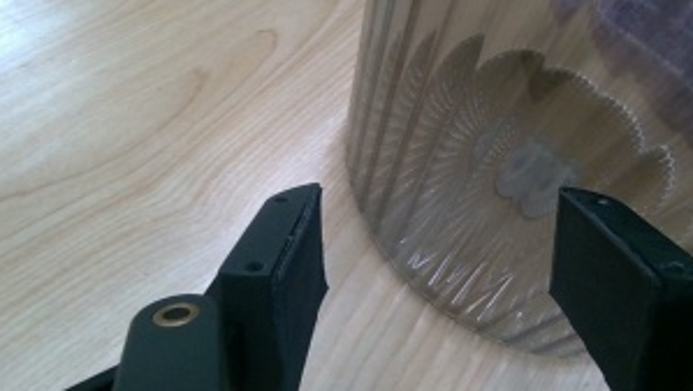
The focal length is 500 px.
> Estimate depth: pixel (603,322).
about 81 mm
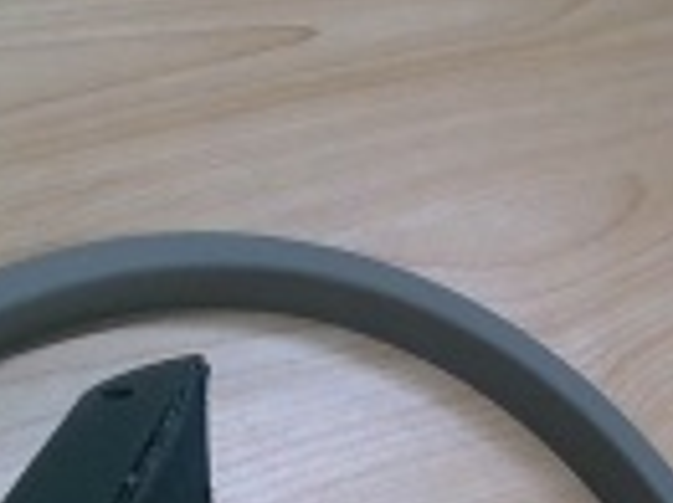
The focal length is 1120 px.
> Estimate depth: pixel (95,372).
about 209 mm
